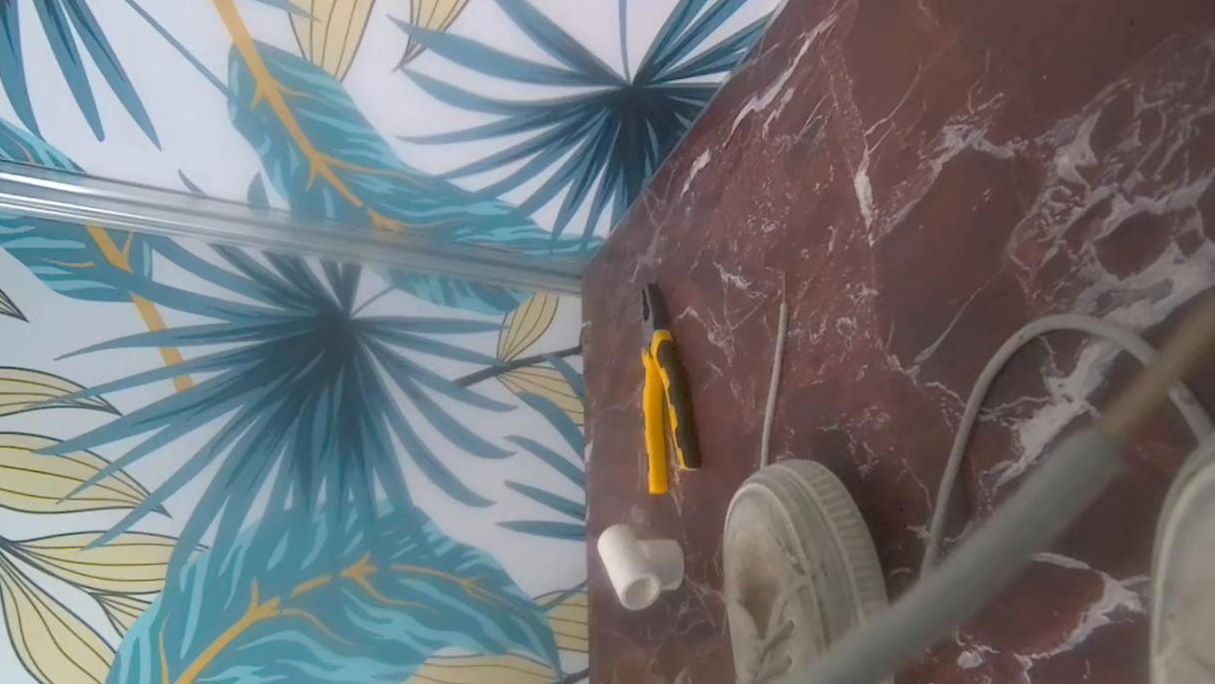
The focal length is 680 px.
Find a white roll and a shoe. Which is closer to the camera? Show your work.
White roll: pixel (641, 560), depth ≈ 52.8 cm
Shoe: pixel (801, 556), depth ≈ 34.4 cm
Compare the depths: 34.4 < 52.8
Closer to the camera: shoe
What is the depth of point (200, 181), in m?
0.673
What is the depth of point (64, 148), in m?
0.618
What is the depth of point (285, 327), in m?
0.726
